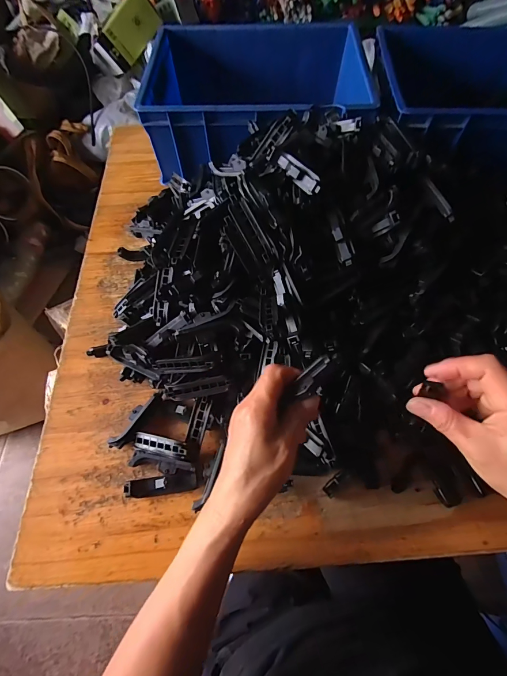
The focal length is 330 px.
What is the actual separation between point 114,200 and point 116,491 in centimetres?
44.9

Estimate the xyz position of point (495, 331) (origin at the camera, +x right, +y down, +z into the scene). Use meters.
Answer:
(0.259, -0.006, 0.349)

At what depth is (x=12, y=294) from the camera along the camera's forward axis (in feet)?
3.518

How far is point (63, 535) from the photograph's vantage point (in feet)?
1.040

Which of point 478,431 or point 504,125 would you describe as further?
point 504,125

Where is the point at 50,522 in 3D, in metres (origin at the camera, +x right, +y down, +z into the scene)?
(-0.199, 0.181, 0.321)

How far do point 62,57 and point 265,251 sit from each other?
1468 millimetres

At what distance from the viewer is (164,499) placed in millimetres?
331

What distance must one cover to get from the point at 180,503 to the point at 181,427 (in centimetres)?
7.5

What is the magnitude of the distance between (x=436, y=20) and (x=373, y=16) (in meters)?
0.255

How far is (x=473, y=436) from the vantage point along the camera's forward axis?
9.53 inches

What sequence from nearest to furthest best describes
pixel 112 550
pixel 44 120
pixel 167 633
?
pixel 167 633 → pixel 112 550 → pixel 44 120

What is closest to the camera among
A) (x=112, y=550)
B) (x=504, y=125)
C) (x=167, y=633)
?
(x=167, y=633)

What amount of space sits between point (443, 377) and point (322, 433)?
129mm

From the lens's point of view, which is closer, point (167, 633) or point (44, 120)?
point (167, 633)

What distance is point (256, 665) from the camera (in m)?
0.333

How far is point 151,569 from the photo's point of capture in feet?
0.992

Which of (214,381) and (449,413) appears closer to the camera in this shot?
(449,413)

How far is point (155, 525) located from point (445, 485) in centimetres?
28.9

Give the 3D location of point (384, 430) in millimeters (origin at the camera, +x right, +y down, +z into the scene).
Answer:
(139, 98, 347)

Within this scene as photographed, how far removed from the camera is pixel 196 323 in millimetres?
342

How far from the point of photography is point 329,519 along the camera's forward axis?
1.050 ft

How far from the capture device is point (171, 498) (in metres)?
0.331
